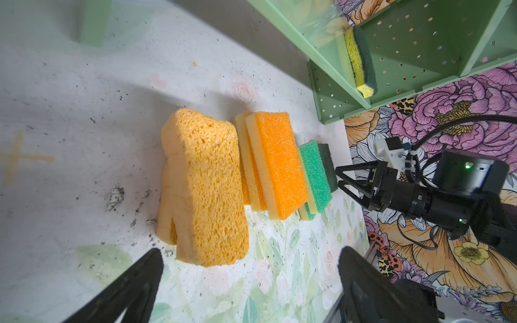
**How far to the side of the end effector does the wavy dark-green-topped yellow sponge near (356, 42) lie in millimetres?**
193 millimeters to the right.

**Would a 700 millimeters advance of the TCP along its approach vector fall short of the wavy dark-green-topped yellow sponge near (356, 42)? True or false?**
False.

**Determine the vertical component, in the gripper camera image, of the wavy dark-green-topped yellow sponge near (356, 42)'s offset from the gripper's pointing line. Use millimetres.**
Estimate: 112 millimeters up.

